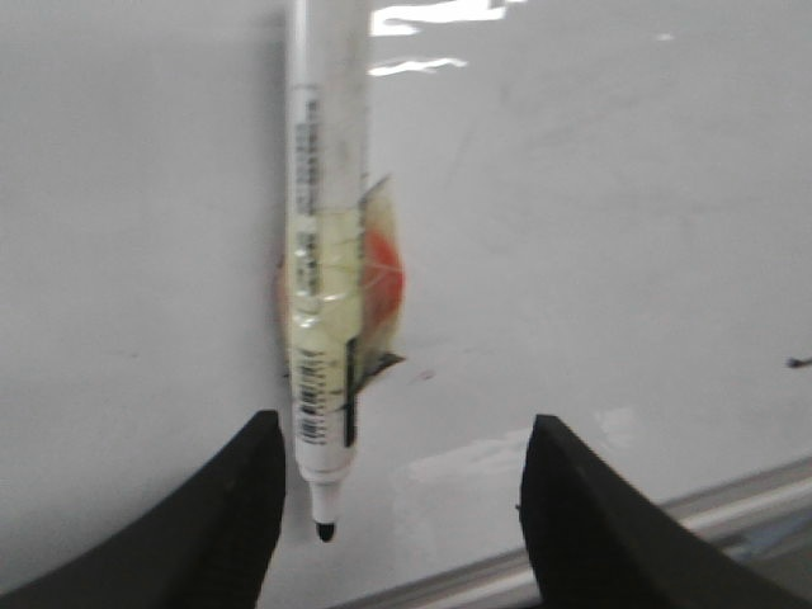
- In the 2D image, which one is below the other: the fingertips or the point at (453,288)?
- the fingertips
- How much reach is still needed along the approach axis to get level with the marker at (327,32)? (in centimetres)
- 2.1 cm
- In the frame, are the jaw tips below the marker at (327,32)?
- yes
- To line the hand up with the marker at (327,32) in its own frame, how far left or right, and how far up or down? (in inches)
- 0.5 in to the left / 2.9 in up
